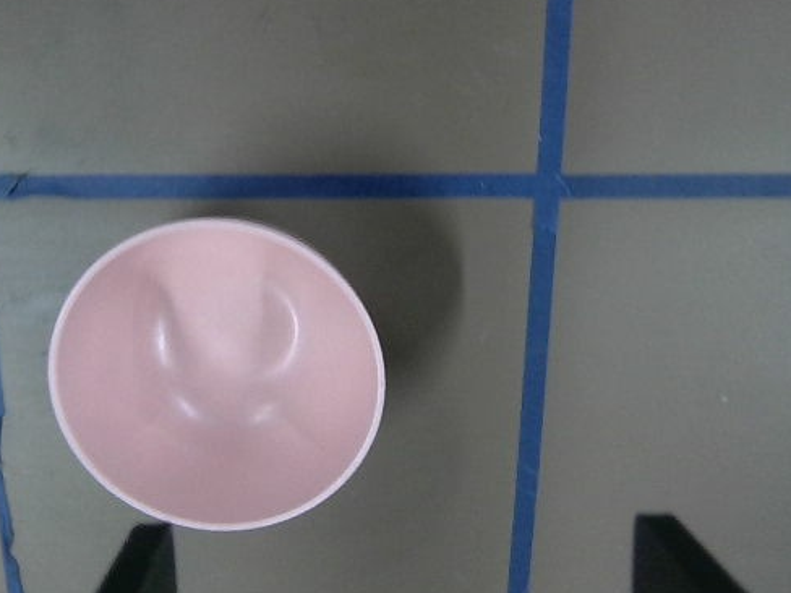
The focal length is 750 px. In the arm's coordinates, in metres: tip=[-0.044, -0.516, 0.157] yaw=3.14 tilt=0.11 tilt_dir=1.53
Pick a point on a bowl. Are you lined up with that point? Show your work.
Bowl: pixel (216, 358)
Going straight down, the gripper lands at: (379, 353)
Error right in the image ≈ -0.068 m
Error up in the image ≈ -0.015 m
Image right, in the arm's axes = (cos(yaw), sin(yaw)) = (cos(3.14), sin(3.14)) = (-1.000, 0.002)
Image up, in the arm's axes = (-sin(yaw), cos(yaw)) = (-0.002, -1.000)
Move = error right × image right + error up × image up = -0.068 × (-1.000, 0.002) + (-0.015) × (-0.002, -1.000) = (0.068, 0.015) m
Target = tip + move = (-0.044, -0.516) + (0.068, 0.015) = (0.024, -0.501) m
Length of the move = √(0.068² + 0.015²) = 0.070 m
Lined up (within 0.02 m)? 0.070 ≥ 0.02, so no
